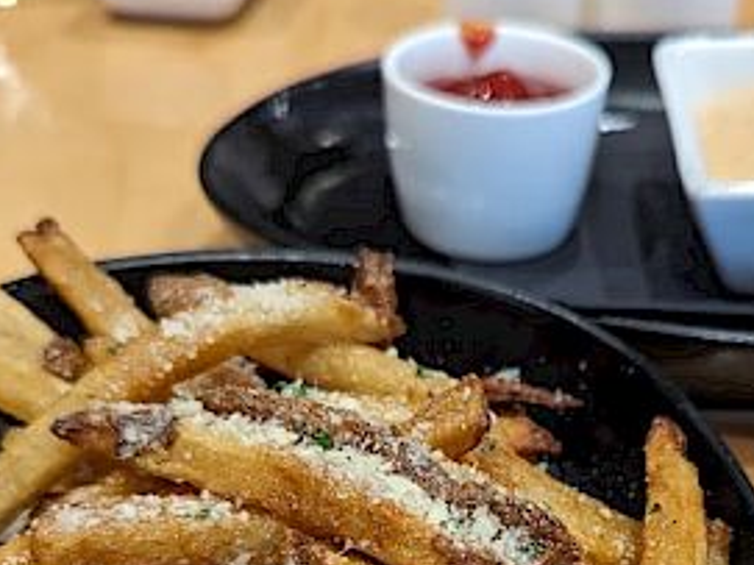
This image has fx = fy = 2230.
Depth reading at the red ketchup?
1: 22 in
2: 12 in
1

